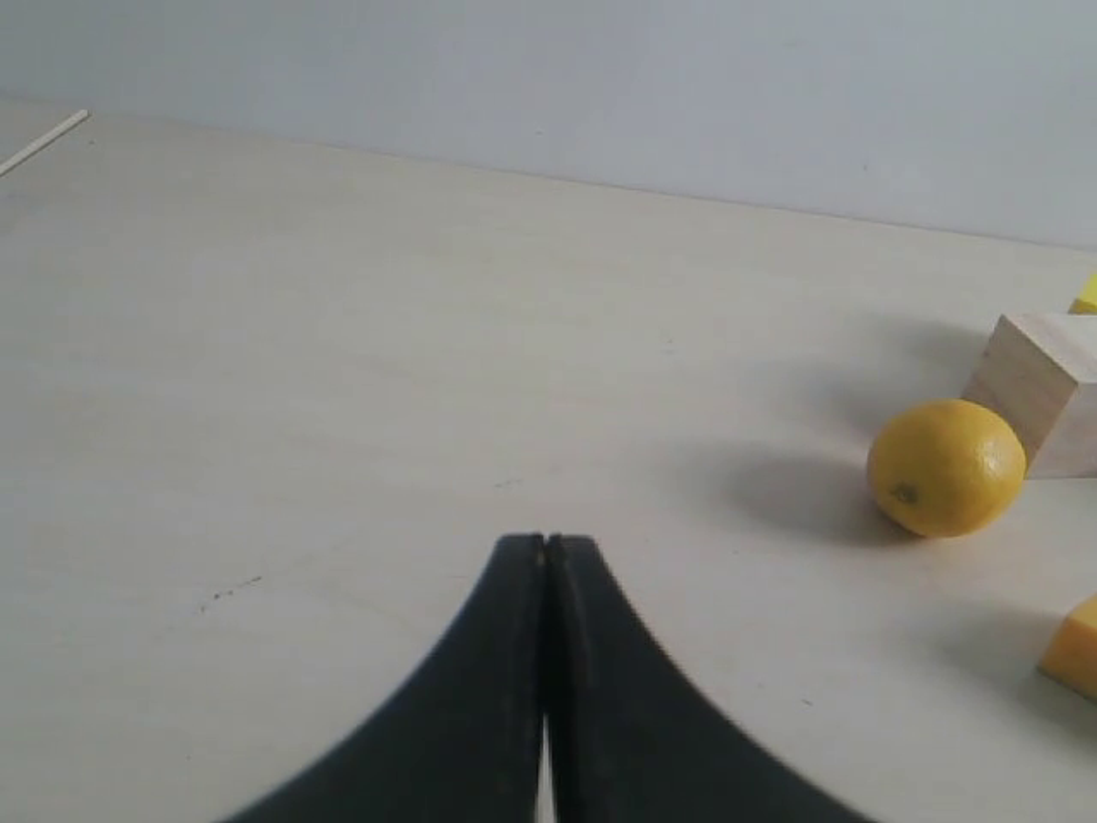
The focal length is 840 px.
Query: Width of the lemon greater than 3 centimetres? (yes/no)
Result: Yes.
